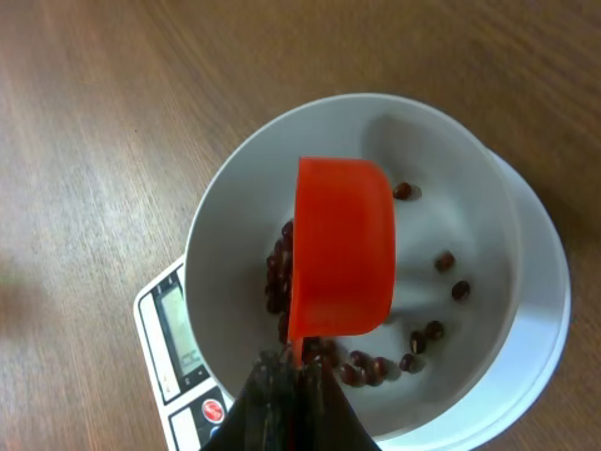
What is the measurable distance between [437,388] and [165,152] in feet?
0.844

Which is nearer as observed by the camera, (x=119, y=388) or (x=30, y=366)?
(x=119, y=388)

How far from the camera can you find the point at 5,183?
392mm

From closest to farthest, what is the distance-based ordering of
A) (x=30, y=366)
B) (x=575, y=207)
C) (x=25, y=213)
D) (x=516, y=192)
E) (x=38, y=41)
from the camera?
(x=516, y=192) → (x=575, y=207) → (x=30, y=366) → (x=25, y=213) → (x=38, y=41)

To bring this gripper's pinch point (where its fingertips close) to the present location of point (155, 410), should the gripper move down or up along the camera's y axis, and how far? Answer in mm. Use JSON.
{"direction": "down", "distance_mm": 78}

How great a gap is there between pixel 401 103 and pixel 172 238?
19.4 cm

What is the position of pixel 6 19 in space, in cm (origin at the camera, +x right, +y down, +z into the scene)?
(-36.7, -25.8, 50.1)

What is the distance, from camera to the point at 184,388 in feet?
0.735

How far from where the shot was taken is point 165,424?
22.5 cm

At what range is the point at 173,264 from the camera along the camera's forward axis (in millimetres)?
250

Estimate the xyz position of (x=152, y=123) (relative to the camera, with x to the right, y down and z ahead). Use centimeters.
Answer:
(-12.0, -8.3, 32.7)

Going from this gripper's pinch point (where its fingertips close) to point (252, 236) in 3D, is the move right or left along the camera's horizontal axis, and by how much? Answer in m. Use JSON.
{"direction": "left", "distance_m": 0.021}

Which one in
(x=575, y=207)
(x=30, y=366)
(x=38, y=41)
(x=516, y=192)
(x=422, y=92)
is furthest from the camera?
(x=38, y=41)

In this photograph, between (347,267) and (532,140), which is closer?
(347,267)

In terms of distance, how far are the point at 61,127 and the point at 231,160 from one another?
0.297 meters

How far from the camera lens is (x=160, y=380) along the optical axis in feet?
0.766

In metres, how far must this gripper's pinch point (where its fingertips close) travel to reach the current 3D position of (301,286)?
0.022

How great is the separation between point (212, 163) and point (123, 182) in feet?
0.279

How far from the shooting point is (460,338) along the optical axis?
151 millimetres

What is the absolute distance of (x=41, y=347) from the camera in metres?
0.304

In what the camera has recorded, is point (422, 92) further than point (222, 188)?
Yes

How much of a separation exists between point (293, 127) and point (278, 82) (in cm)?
13.6

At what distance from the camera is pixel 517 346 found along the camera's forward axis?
0.488 feet

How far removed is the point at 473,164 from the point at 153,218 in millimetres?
231

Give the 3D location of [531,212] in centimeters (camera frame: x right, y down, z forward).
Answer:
(9.0, -0.5, 15.8)

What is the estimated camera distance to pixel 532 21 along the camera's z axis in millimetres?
224

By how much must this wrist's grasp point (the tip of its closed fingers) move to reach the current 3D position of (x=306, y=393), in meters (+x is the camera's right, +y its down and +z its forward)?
(0.002, -0.004, -0.022)
